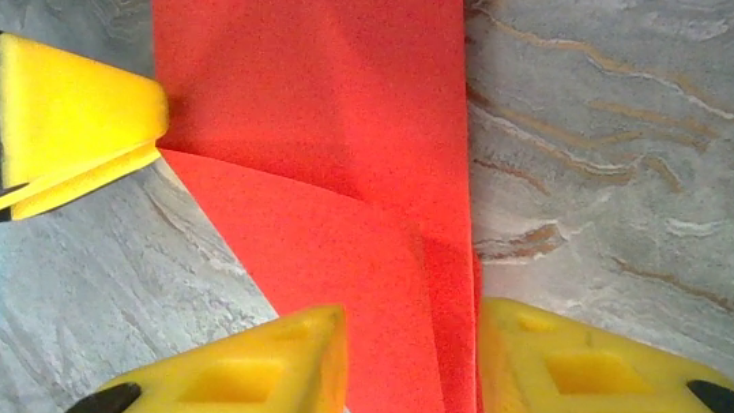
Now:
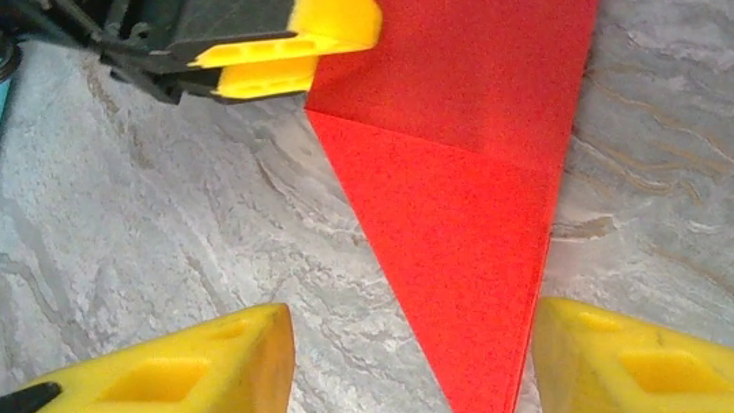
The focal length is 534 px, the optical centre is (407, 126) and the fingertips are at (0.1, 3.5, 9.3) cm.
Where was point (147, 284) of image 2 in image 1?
[99, 343]
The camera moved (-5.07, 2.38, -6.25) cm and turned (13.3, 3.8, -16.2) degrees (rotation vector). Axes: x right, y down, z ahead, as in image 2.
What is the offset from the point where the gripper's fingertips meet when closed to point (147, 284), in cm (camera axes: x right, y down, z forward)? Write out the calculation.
In image 1: (99, 343)
Lens distortion: small
Without the rotation = (99, 343) rotated by (-13.3, -3.8, 16.2) degrees = (-66, 396)
Shift in x = -66 - 147 = -213 px
Pixels from centre = -66 - 407 = -473 px
Depth = (focal length * move right - pixels from centre * move ahead) / shift = (534 * (-5.07) - (-473) * (-6.25)) / (-213) = (-2707.38 - 2956.25) / (-213) = -5663.63 / (-213) = 26.6 cm
Right of the camera ≈ -13.1 cm
Down from the camera ≈ 8.0 cm
From the fingertips = (right, down, depth) - fingertips = (-13.1, 8.0, 26.6) - (0.1, 3.5, 9.3) = (-13.2, 4.5, 17.3) cm
Between the fingers? no
